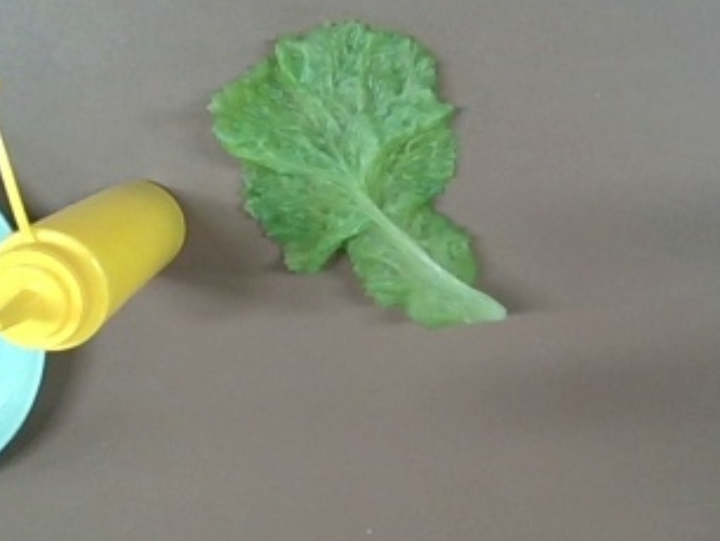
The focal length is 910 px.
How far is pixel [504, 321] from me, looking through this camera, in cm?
48 cm.
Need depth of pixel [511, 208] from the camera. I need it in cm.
47 cm.
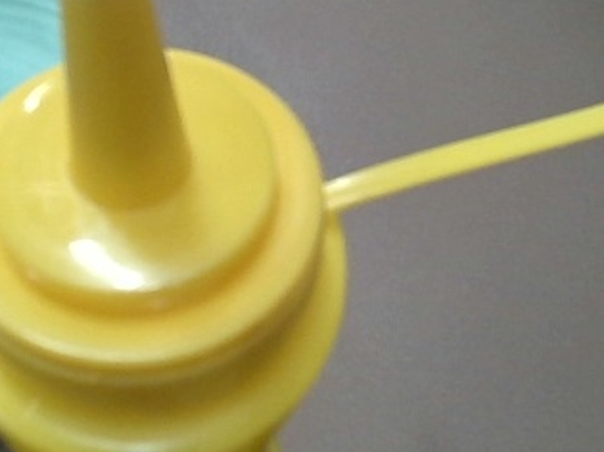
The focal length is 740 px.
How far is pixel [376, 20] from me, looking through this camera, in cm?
31 cm.
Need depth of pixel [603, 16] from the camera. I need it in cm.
31 cm.
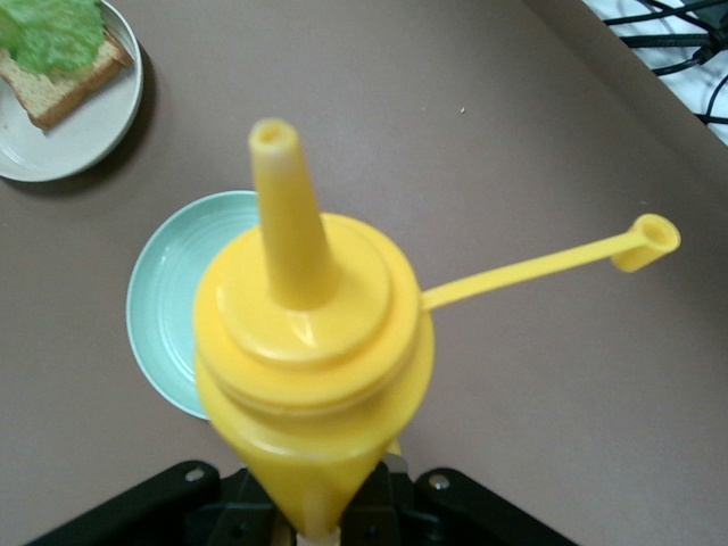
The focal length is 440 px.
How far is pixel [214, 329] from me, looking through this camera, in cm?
8 cm.
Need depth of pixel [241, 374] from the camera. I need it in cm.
7 cm.
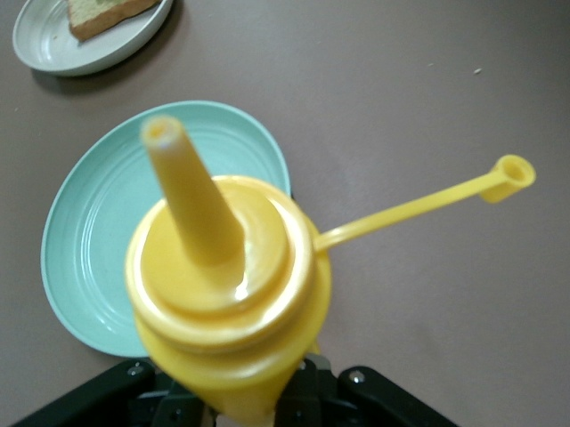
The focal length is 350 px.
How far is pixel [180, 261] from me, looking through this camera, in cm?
8 cm.
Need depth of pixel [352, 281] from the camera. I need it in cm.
23 cm.
